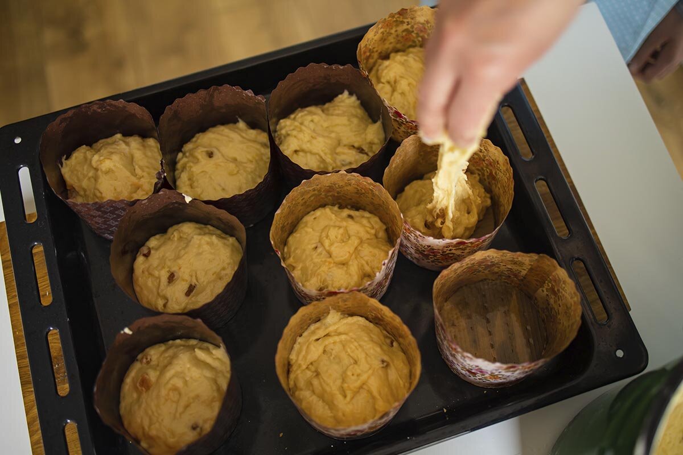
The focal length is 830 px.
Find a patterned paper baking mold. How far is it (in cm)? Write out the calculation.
Position in the image: (533, 285)
Edges: (438, 348), (570, 278)
Span in the image = sqrt((570 - 438)^2 + (348 - 278)^2) = 149 px
Actual span ≈ 9.6 cm
Distance from the camera = focal length * actual span / span in the image = 830 * 9.6 / 149 = 53.5 cm
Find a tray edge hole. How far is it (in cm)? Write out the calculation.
Position in the image: (58, 363)
Edges: (52, 329), (64, 396)
Span in the image = sqrt((64 - 52)^2 + (396 - 329)^2) = 68 px
Actual span ≈ 4.6 cm
Distance from the camera = focal length * actual span / span in the image = 830 * 4.6 / 68 = 56.1 cm
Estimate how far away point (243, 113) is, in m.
0.606
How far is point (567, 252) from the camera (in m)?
0.557
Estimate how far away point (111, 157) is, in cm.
57.8
